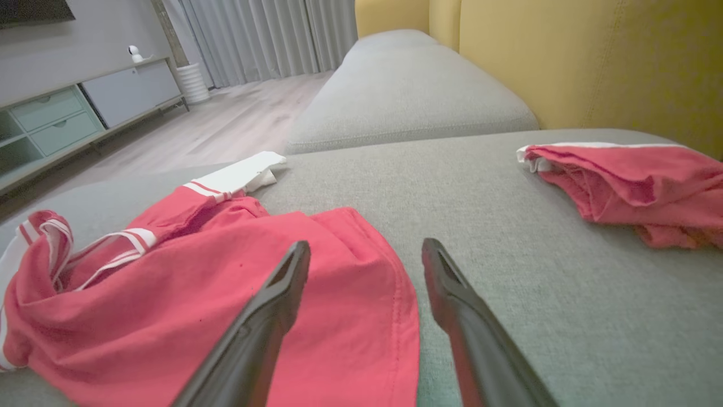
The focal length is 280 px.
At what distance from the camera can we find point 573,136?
1.218 feet

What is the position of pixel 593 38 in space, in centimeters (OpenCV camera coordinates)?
(36.8, -30.0, 42.0)

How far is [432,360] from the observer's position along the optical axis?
0.157m

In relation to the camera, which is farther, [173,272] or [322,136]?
[322,136]

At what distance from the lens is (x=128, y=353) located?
170 millimetres

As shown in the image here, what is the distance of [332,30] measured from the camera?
10.212 ft

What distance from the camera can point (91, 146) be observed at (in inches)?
74.86

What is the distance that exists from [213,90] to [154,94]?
1347 millimetres

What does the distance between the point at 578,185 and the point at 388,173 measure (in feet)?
0.583

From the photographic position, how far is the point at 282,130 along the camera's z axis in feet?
5.781

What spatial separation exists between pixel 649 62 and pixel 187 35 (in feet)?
13.707

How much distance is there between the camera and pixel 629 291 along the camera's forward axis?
0.556ft

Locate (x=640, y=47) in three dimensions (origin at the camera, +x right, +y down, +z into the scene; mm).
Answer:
(412, -266, 384)

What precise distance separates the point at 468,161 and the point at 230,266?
27.1cm

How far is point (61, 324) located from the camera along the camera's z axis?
0.176 m

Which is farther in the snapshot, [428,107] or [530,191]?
[428,107]

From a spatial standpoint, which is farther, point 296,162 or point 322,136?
point 322,136
